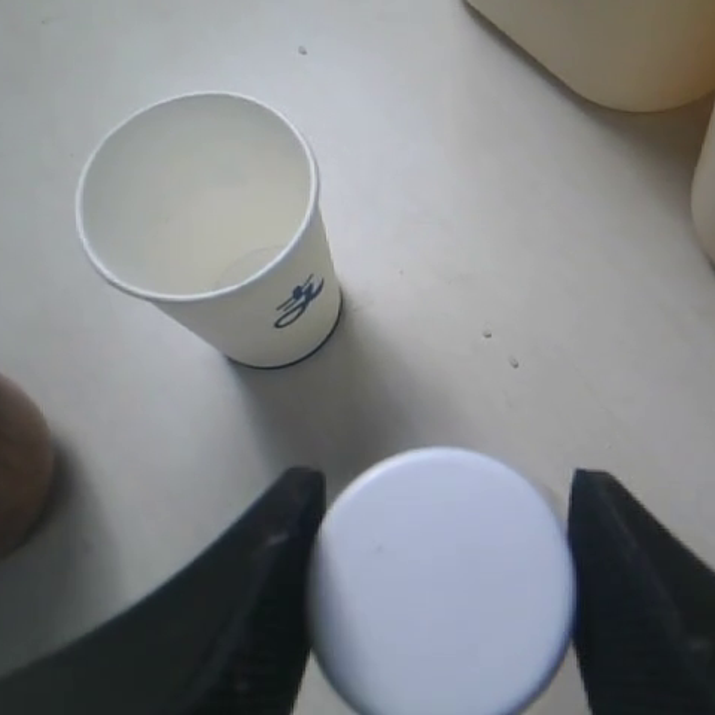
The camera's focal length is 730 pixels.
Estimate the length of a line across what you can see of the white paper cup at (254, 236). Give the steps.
Real size ≈ 9.3 cm
Edges: (103, 141), (340, 290)
Apparent size = √((340 − 103)² + (290 − 141)²) = 280 px
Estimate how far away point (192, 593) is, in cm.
7.9
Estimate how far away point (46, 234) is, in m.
0.320
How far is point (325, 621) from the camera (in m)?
0.075
